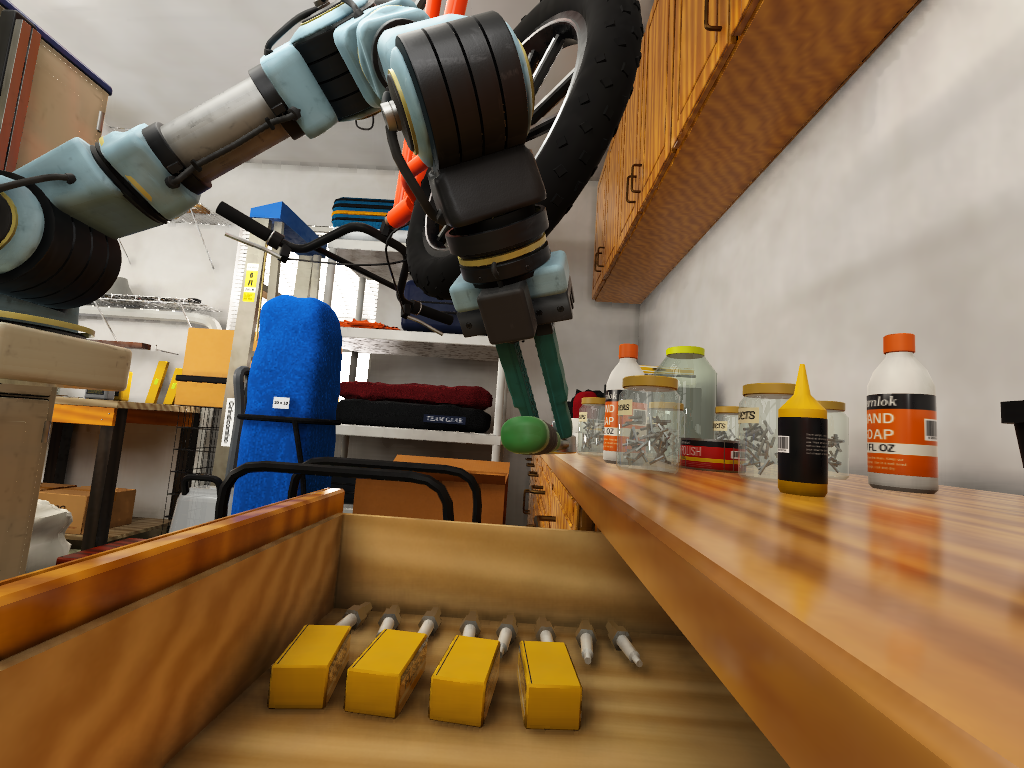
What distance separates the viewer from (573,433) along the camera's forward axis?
1237 millimetres

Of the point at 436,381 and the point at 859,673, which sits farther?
the point at 436,381

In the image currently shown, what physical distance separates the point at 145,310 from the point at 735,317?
3.503m

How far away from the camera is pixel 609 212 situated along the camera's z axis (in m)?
2.495

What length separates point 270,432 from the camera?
55.21 inches

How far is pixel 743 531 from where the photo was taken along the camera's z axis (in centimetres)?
21.9

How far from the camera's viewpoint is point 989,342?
0.715 metres

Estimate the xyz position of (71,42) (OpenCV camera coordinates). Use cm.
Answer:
(-215.1, -166.8, 221.8)

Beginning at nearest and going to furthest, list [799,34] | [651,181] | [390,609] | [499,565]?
[390,609], [499,565], [799,34], [651,181]

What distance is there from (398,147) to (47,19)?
3.164 m

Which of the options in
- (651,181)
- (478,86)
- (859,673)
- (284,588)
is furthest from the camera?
(651,181)

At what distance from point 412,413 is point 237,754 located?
84.00 inches

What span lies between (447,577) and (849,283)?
3.585 ft

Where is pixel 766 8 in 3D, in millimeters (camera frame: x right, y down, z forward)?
(518, -764, 924)

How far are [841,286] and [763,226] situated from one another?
47.1cm

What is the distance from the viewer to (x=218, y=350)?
8.307 feet

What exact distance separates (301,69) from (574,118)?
30.0 cm

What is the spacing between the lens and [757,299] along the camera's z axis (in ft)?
4.774

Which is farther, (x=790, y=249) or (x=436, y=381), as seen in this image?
(x=436, y=381)

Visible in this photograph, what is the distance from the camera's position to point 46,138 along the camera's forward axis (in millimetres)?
652

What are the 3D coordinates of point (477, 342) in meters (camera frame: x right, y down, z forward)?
(-0.180, -0.217, 2.371)

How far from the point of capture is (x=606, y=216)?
2.588m

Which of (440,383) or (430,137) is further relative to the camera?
(440,383)
